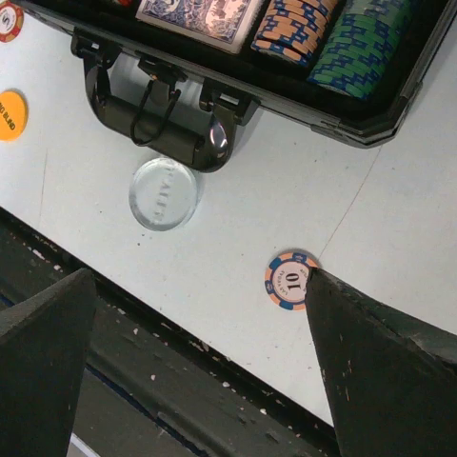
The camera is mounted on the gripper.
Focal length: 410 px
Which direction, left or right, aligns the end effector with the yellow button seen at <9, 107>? Left.
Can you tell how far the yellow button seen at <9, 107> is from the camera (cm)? 39.1 centimetres.
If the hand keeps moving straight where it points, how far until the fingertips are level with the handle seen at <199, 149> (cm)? 14.6 centimetres.
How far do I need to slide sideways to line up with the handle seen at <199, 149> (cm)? 0.1 centimetres to the left.
